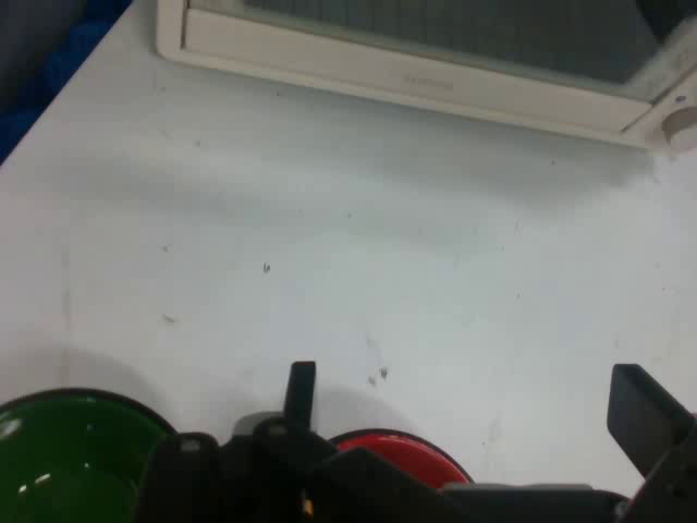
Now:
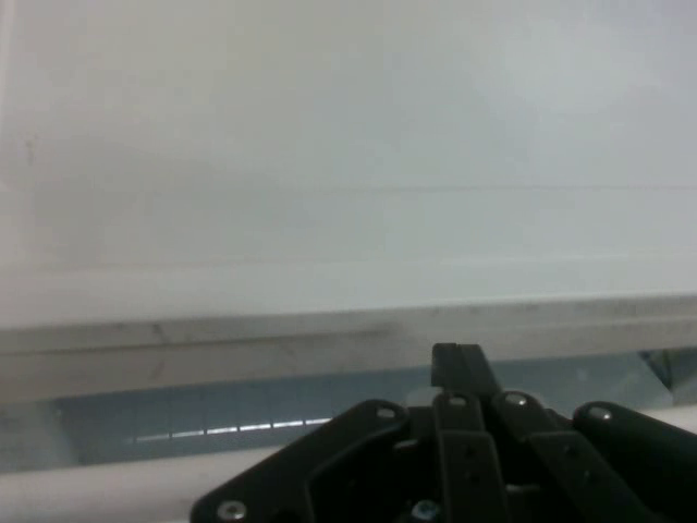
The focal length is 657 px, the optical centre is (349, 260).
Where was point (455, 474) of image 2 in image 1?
on the gripper
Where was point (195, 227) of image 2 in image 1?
out of view
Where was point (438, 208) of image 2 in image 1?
out of view
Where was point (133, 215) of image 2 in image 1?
out of view
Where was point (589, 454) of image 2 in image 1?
on the gripper
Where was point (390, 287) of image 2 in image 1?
out of view
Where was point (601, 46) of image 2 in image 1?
out of view
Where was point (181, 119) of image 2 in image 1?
out of view
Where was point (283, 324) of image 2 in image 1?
out of view
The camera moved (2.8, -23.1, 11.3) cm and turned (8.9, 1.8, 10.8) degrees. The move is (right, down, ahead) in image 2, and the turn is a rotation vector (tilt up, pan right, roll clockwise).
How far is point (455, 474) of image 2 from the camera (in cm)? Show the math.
Match in image 1: it moves with the camera, so can't triangulate
Depth ≈ 10.7 cm
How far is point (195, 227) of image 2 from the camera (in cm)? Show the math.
Match in image 1: out of view, so can't triangulate
Depth ≈ 23.4 cm
